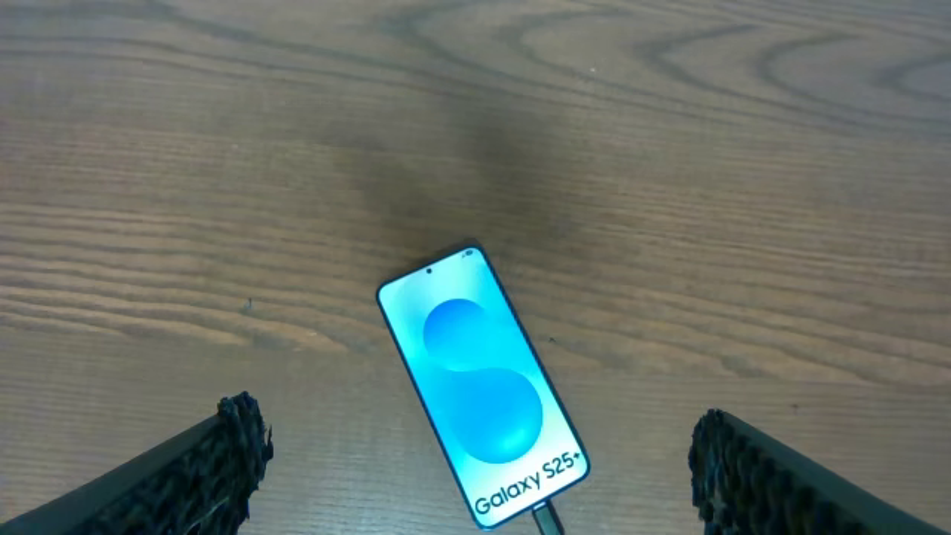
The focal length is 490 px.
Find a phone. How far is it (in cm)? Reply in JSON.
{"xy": [513, 451], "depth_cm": 28.2}
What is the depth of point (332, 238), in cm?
32.1
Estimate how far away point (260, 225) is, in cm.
31.9
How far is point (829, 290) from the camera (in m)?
0.335
